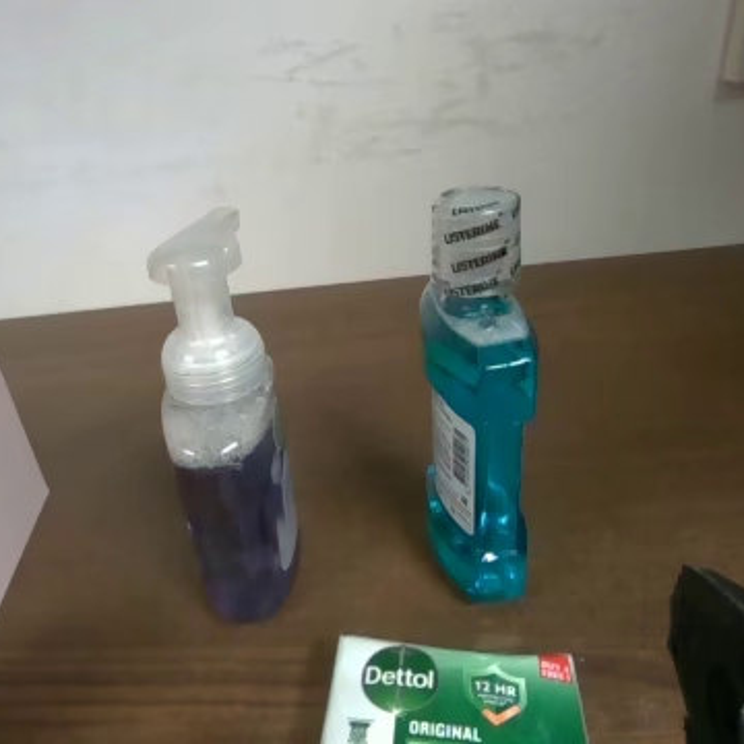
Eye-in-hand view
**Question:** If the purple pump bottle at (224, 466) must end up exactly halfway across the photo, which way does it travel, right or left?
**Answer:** Right

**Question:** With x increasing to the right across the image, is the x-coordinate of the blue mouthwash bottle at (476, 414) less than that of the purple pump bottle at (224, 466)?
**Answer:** No

